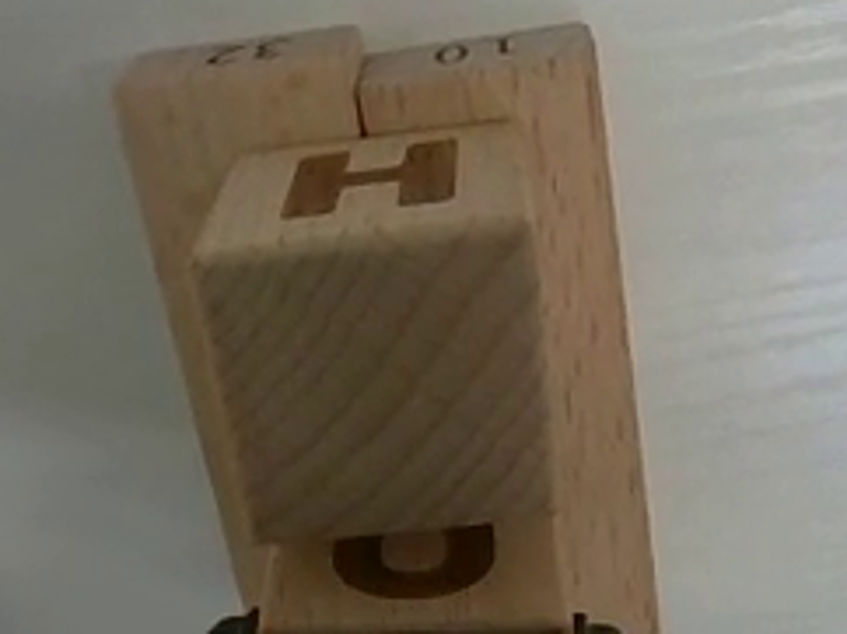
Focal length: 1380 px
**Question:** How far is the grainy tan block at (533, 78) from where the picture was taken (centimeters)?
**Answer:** around 13.8 centimetres

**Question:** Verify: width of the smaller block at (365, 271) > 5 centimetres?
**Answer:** no

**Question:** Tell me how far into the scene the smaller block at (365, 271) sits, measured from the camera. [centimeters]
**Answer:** around 11.6 centimetres

